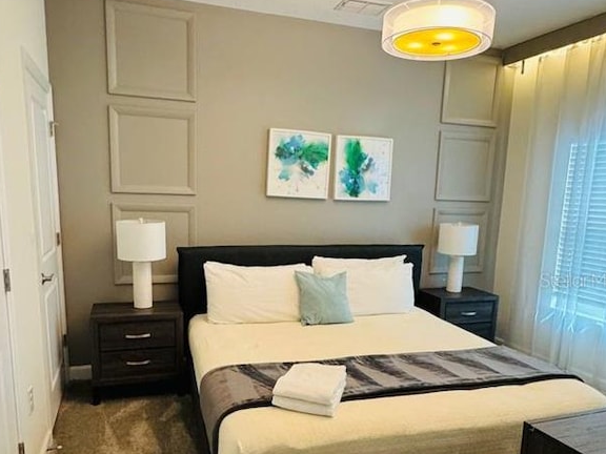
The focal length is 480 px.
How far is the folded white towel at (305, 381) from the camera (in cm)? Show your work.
Edges: (276, 382), (345, 385)
Actual size: about 30.1 cm
Size in pixels = sqrt((345 - 276)^2 + (385 - 382)^2) = 69 px
Distance = focal length * actual size / size in pixels = 480 * 30.1 / 69 = 209.4 cm
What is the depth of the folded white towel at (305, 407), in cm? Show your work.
Edges: (271, 401), (336, 410)
Actual size: about 27.1 cm
Size in pixels = sqrt((336 - 271)^2 + (410 - 401)^2) = 66 px
Distance = focal length * actual size / size in pixels = 480 * 27.1 / 66 = 197.1 cm
